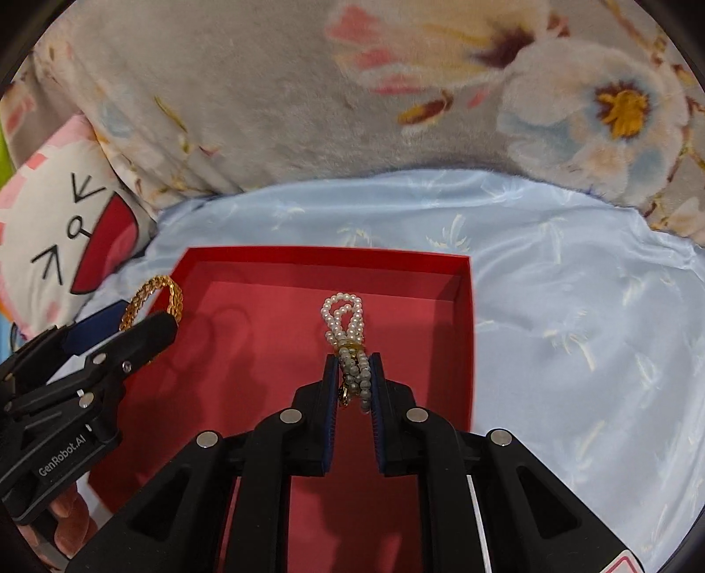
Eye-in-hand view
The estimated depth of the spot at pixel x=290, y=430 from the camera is 67 millimeters.
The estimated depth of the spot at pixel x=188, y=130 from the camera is 247 millimeters.
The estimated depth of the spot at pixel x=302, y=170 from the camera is 297 millimeters.
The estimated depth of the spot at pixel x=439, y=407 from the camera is 156 millimeters.
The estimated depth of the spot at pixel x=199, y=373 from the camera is 195 millimeters.
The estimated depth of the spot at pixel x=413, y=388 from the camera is 168 millimeters.
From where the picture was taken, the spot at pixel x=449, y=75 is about 158 millimeters away.
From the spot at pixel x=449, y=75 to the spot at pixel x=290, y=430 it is 254 millimeters.
